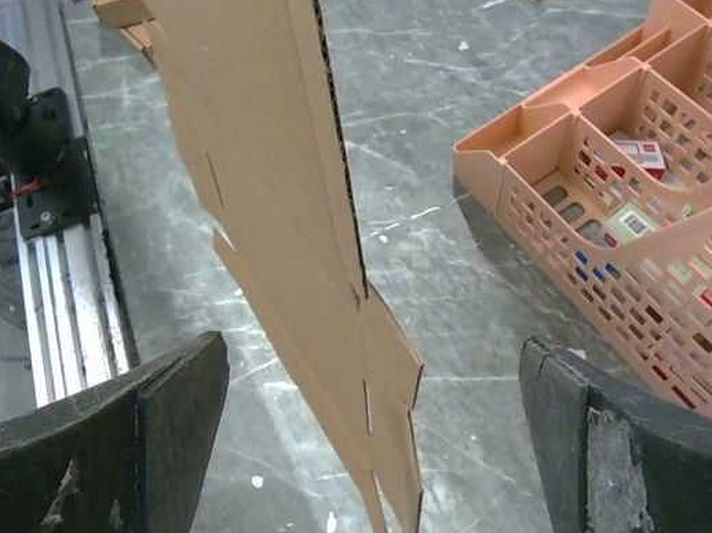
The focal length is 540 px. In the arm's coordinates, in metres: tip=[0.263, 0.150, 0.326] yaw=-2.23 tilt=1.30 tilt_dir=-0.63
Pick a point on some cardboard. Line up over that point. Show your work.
Cardboard: pixel (263, 161)
Going straight down, the gripper lands at: (388, 352)
Gap right in the image: about -0.050 m
Gap up in the image: about 0.080 m
Image right, in the arm's axes = (cos(yaw), sin(yaw)) = (cos(-2.23), sin(-2.23)) = (-0.612, -0.790)
Image up, in the arm's axes = (-sin(yaw), cos(yaw)) = (0.790, -0.612)
Move = gap right * image right + gap up * image up = -0.050 * (-0.612, -0.790) + 0.080 * (0.790, -0.612) = (0.094, -0.009) m
Goal = tip + move = (0.263, 0.150) + (0.094, -0.009) = (0.357, 0.141) m
Length of the move = sqrt(0.094^2 + (-0.009)^2) = 0.094 m
Lined up before moving (within 0.02 m)? 0.094 >= 0.02, so no
